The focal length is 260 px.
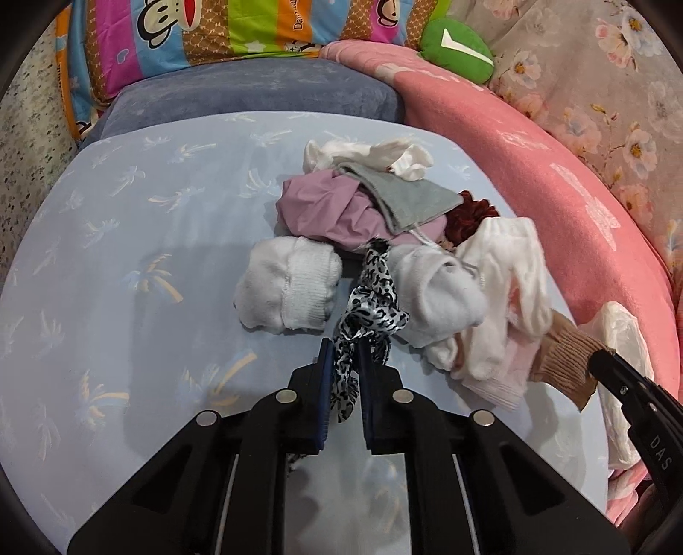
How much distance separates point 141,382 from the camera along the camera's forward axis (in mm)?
112

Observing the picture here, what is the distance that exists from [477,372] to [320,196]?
5.46 inches

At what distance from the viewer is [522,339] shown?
137mm

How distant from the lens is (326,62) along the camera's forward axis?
0.62 metres

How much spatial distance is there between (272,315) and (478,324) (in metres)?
0.11

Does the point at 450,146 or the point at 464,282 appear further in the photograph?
the point at 450,146

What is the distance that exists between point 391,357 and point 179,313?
0.449 ft

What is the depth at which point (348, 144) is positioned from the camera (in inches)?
8.21

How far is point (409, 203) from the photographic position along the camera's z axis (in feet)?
0.60

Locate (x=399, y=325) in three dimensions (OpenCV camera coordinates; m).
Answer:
(0.025, 0.022, 0.125)

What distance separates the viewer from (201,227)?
7.04 inches

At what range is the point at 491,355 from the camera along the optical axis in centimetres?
13.0

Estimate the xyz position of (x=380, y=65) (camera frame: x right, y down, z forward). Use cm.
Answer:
(9.1, -59.6, 54.5)

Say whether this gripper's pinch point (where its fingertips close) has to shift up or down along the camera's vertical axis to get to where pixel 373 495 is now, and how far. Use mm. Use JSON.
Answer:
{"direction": "down", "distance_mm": 84}

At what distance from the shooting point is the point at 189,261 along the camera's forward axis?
0.16 m

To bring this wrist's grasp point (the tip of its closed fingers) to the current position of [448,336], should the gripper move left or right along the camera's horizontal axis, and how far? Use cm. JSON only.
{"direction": "right", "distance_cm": 5.7}

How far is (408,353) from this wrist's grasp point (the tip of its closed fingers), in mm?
50

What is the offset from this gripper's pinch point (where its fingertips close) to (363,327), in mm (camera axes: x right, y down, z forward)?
(8, -12, -4)

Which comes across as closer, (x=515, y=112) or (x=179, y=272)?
(x=179, y=272)

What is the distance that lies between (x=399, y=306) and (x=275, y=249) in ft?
0.24

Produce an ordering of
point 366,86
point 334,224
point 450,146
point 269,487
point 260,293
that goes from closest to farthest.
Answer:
point 269,487 < point 260,293 < point 334,224 < point 450,146 < point 366,86

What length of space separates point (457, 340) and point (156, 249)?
0.22m

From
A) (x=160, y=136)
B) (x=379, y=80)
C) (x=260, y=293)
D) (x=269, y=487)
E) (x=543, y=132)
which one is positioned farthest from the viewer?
(x=543, y=132)

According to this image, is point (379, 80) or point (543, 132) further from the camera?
point (543, 132)

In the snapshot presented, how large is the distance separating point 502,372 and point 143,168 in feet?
1.22

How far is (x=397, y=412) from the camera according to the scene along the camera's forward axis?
7.1cm

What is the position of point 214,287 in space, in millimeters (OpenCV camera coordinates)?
(-87, 5, 156)
